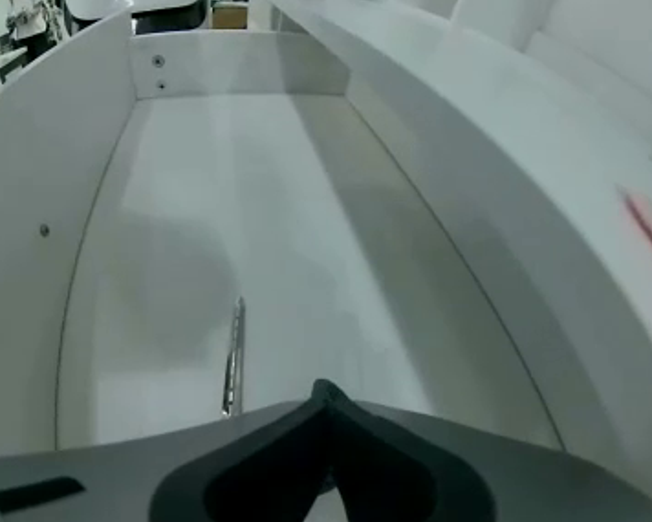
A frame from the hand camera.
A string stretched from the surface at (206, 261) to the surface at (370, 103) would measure 26.9 centimeters.
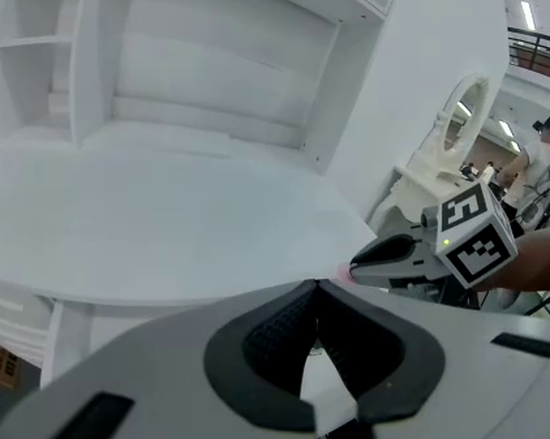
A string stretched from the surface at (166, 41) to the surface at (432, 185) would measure 141.9 centimeters.
